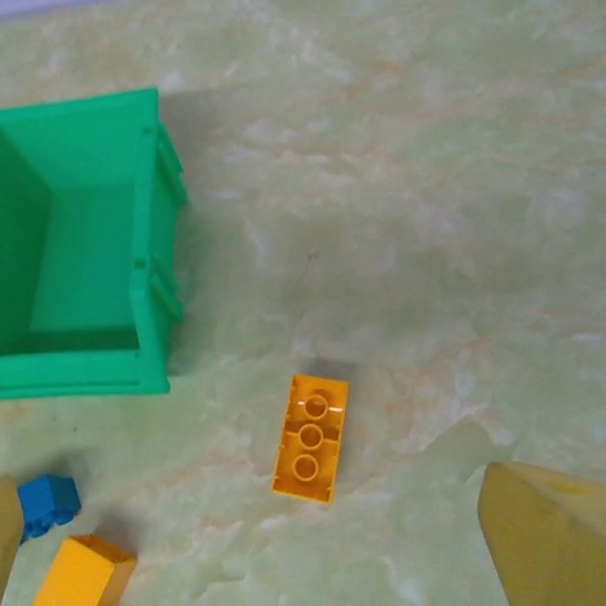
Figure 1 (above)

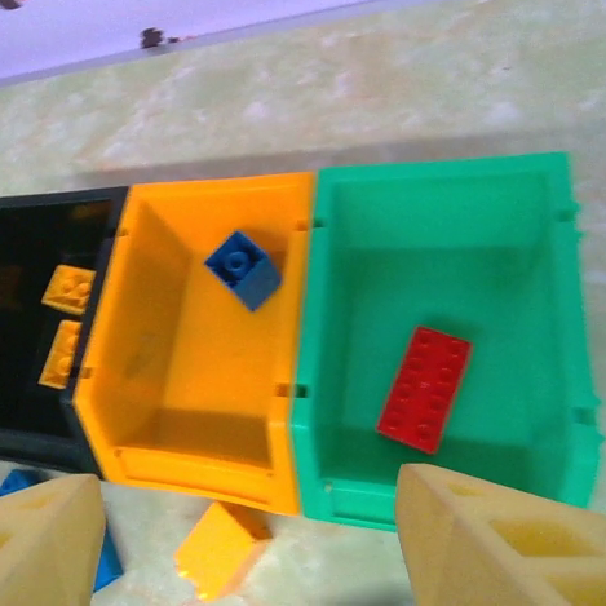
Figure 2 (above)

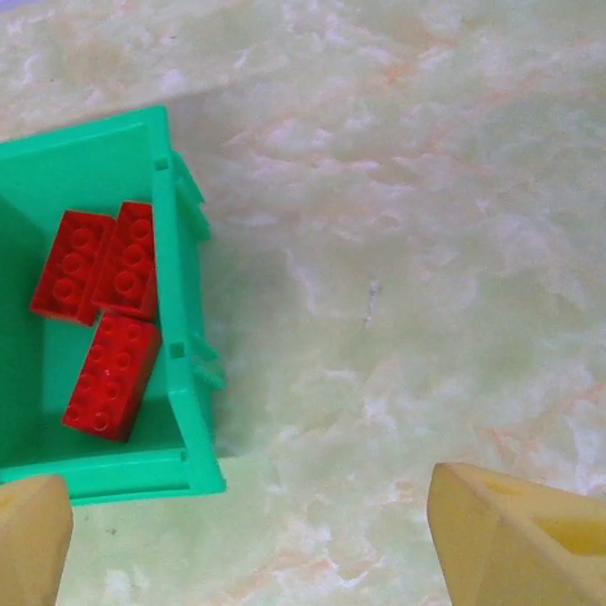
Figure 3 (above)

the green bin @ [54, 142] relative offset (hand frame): 9.4 cm to the left / 3.7 cm up / 19.0 cm forward
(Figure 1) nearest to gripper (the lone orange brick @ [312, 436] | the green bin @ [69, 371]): the lone orange brick
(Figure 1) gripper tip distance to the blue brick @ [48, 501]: 21.7 cm
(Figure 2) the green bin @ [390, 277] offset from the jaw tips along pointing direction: 22.6 cm
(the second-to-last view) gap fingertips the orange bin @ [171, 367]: 26.1 cm
